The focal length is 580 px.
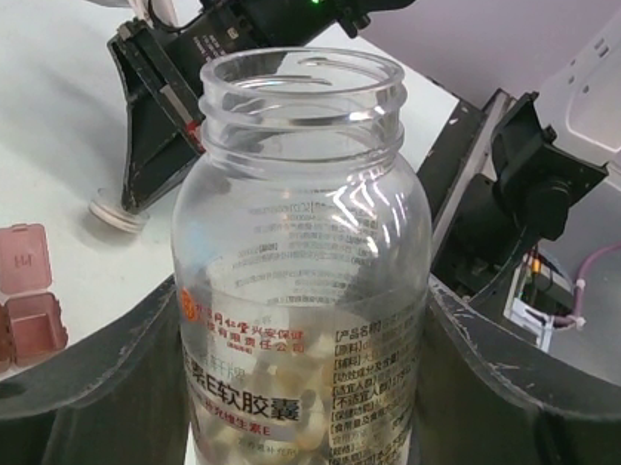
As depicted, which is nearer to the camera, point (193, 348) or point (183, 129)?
point (193, 348)

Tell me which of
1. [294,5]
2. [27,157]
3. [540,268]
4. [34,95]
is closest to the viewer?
[294,5]

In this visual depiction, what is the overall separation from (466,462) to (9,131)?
431mm

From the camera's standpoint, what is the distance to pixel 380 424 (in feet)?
0.407

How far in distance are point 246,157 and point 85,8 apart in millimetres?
534

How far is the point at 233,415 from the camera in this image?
0.392ft

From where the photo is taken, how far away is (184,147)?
1.283 ft

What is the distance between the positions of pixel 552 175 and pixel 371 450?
1.194ft

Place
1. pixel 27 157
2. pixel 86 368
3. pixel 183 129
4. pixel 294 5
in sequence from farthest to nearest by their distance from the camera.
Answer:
pixel 27 157 → pixel 183 129 → pixel 294 5 → pixel 86 368

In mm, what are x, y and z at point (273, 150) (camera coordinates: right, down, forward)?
(-7, -15, 103)

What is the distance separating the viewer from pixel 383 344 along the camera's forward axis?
11.6cm

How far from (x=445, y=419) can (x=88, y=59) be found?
0.495m

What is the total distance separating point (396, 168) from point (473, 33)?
0.689 m

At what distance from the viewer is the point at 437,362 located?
0.376ft

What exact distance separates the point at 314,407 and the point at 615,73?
355mm

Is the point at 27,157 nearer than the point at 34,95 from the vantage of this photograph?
Yes

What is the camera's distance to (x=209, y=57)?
362mm

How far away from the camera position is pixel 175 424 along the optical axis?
0.123m

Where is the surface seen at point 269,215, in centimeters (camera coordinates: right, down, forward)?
(-0.8, -0.3, 10.6)

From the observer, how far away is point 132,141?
1.302 feet

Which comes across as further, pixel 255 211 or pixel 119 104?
pixel 119 104

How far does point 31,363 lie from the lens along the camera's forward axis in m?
0.326

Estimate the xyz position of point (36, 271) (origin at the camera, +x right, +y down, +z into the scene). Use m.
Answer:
(-0.161, 0.023, 0.341)
